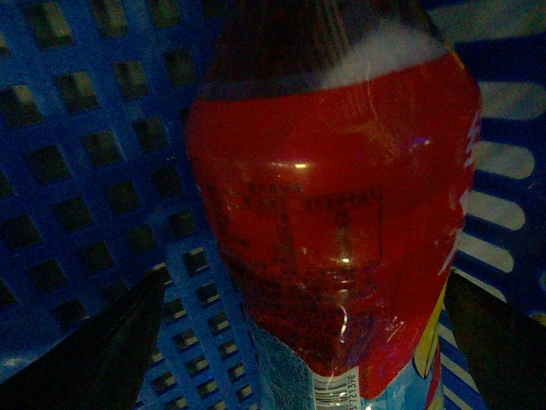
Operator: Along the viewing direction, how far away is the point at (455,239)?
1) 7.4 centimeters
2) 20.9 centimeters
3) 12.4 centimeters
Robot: 1) 7.4 centimeters
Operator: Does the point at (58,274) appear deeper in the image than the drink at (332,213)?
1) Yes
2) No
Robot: 1) Yes
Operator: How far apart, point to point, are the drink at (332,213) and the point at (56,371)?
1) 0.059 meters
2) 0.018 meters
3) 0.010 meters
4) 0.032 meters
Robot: 1) 0.059 meters
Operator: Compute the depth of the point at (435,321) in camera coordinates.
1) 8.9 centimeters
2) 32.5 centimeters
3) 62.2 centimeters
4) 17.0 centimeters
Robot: 1) 8.9 centimeters
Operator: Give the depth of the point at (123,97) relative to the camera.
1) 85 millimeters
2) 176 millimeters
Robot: 1) 85 millimeters
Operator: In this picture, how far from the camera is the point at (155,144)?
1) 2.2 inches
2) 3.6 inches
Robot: 2) 3.6 inches
